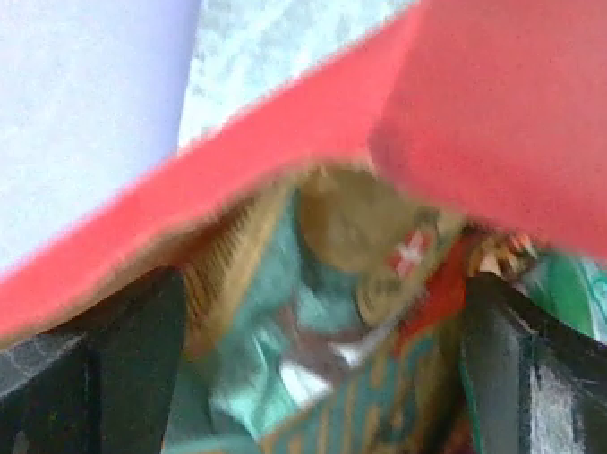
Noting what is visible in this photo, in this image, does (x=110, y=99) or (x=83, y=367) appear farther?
(x=110, y=99)

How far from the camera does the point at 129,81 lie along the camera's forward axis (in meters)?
0.564

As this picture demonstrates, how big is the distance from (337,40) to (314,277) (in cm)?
30.3

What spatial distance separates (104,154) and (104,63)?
74mm

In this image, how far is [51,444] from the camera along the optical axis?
89 millimetres

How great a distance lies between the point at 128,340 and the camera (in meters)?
0.117

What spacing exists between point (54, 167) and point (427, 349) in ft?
1.234

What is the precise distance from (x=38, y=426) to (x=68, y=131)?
0.497m

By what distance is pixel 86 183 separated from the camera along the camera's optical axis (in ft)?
1.892

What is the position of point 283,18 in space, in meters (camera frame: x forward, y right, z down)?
(0.480, -0.013, -0.143)

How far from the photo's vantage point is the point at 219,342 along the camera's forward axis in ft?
0.607

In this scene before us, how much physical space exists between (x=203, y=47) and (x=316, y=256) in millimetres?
419

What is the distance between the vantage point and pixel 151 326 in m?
0.129

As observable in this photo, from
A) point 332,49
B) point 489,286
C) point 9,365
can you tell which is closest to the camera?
point 9,365

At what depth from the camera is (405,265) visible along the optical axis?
0.171 m

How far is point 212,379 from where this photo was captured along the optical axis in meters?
0.190

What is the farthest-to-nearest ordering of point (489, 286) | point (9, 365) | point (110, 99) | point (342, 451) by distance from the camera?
point (110, 99) → point (342, 451) → point (489, 286) → point (9, 365)

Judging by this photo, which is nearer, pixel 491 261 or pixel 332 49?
pixel 491 261

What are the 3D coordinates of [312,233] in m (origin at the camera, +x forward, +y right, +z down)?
(0.165, 0.002, 0.001)

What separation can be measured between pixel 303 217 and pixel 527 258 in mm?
104

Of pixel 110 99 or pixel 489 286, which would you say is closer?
pixel 489 286

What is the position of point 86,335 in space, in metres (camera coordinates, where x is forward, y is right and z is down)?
(0.106, -0.031, 0.016)

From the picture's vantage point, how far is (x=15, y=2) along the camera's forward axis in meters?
0.490
